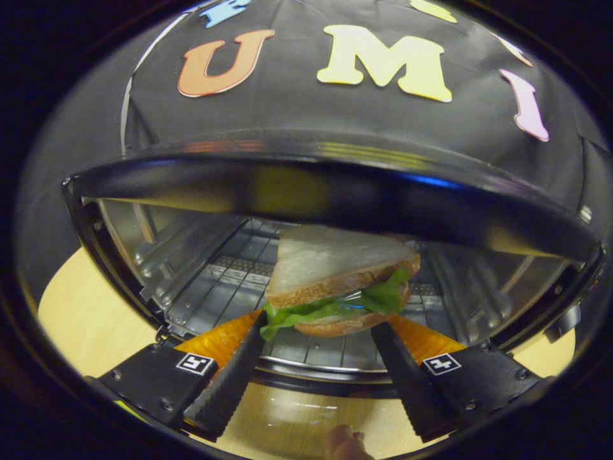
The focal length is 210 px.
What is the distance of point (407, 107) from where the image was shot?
358mm

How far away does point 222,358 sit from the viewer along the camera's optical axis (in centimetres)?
8.8

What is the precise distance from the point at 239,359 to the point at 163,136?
0.543 m

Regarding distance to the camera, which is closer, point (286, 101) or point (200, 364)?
point (200, 364)

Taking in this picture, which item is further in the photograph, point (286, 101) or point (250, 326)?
point (286, 101)

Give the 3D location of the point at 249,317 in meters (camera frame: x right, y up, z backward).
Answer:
(-0.044, -0.076, -0.141)

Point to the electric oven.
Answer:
(324, 192)

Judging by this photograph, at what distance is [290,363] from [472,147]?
2.010 feet

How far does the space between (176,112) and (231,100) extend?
14.4 cm

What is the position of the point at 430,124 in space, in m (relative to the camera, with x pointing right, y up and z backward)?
(0.294, 0.290, -0.363)

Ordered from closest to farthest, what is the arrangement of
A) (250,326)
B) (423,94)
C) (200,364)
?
(200,364)
(250,326)
(423,94)

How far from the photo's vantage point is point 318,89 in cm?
37.3

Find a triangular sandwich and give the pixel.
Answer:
(336, 281)

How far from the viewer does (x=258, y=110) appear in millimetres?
387

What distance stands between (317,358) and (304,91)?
552mm

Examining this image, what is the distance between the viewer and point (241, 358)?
3.70 inches

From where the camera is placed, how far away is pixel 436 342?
9.1 cm

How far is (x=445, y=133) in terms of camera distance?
0.361 metres

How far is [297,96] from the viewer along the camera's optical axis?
38.2cm
